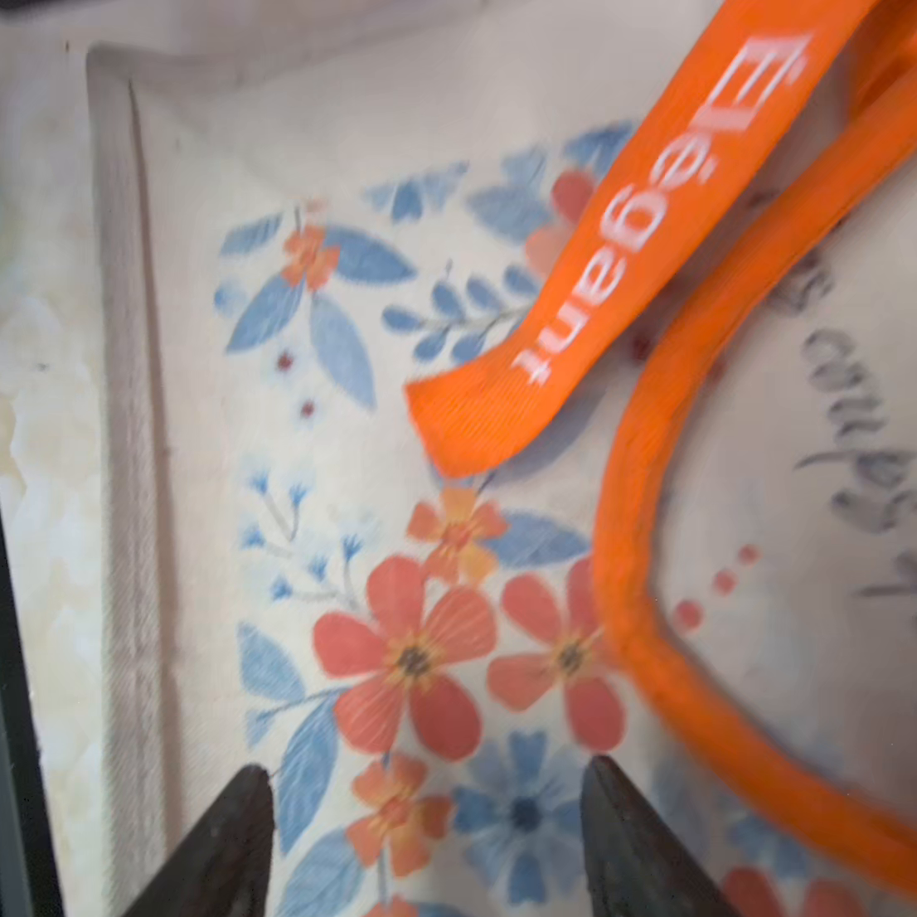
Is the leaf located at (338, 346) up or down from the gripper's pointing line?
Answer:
Up
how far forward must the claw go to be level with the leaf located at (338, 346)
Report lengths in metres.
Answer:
0.111 m
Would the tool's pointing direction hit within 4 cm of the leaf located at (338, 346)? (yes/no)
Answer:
No
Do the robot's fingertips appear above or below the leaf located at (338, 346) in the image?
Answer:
Below
